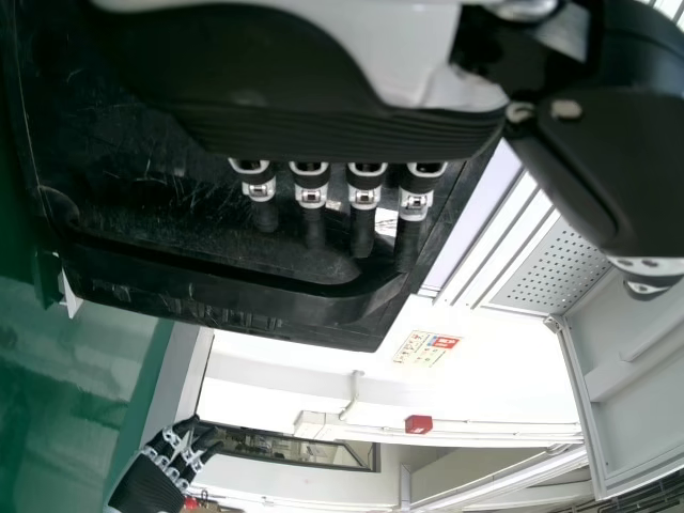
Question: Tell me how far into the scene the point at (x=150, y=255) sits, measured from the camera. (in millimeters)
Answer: 217 millimeters

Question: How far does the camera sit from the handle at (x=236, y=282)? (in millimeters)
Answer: 224 millimeters

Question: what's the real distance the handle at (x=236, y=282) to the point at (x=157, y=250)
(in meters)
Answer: 0.049 meters

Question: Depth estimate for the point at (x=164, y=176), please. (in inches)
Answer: 7.4 inches

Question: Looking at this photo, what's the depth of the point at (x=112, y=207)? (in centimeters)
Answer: 19.7 centimeters

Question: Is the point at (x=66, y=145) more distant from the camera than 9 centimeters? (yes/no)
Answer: yes

